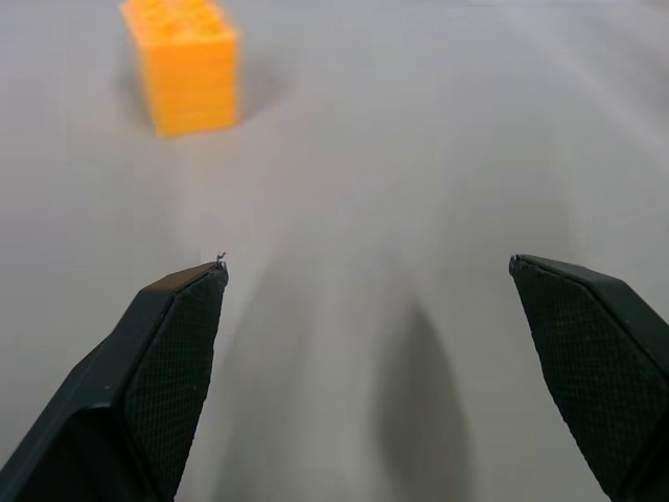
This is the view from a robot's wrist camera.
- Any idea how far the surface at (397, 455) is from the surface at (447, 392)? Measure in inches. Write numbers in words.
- one inch
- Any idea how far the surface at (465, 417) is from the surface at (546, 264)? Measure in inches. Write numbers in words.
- two inches
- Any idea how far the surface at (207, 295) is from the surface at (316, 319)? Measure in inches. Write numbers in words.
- two inches
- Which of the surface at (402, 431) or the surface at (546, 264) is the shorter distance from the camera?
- the surface at (546, 264)
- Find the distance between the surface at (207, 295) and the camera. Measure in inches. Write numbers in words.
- three inches
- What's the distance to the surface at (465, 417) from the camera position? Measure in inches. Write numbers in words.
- five inches
